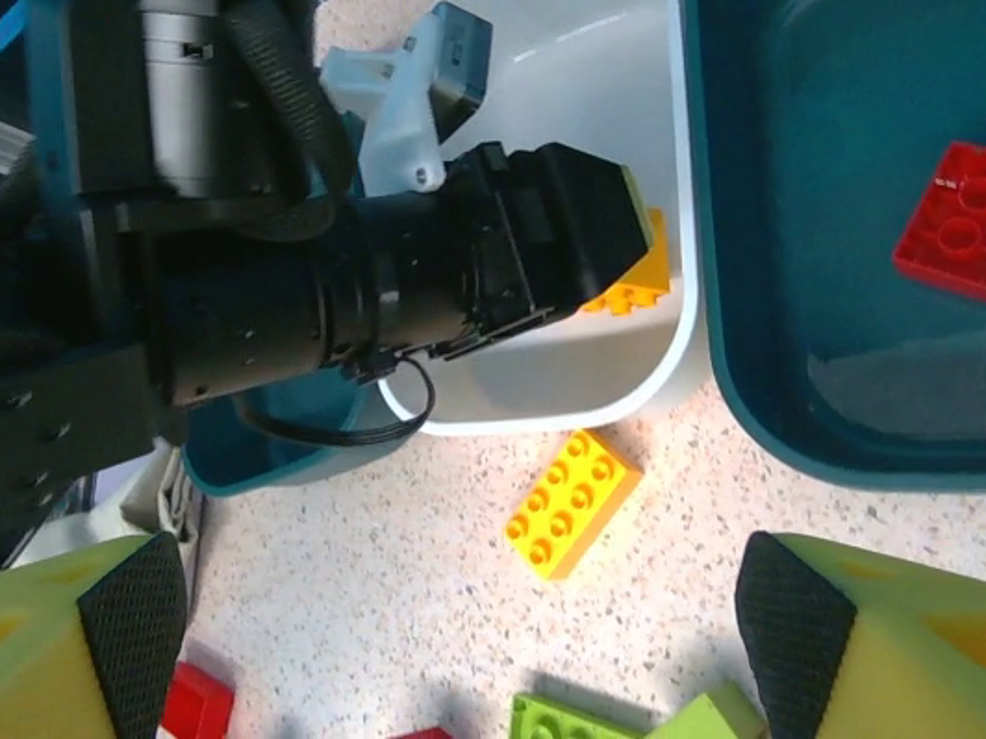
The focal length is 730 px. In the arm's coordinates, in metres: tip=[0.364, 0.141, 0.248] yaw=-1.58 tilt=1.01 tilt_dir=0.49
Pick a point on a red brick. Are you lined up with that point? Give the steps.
Red brick: pixel (966, 217)
Where the gripper would land, going straight down: (848, 578)
Offset right in the picture ≈ 0.065 m
Offset up in the picture ≈ 0.119 m
Picture right, in the arm's axes = (cos(yaw), sin(yaw)) = (cos(-1.58), sin(-1.58)) = (-0.009, -1.000)
Picture up, in the arm's axes = (-sin(yaw), cos(yaw)) = (1.000, -0.009)
Move = offset right × picture right + offset up × picture up = 0.065 × (-0.009, -1.000) + 0.119 × (1.000, -0.009) = (0.118, -0.066) m
New position = tip + move = (0.364, 0.141) + (0.118, -0.066) = (0.482, 0.075) m
Distance to move = √(0.118² + (-0.066)²) = 0.135 m
Lined up (within 0.02 m)? 0.135 ≥ 0.02, so no
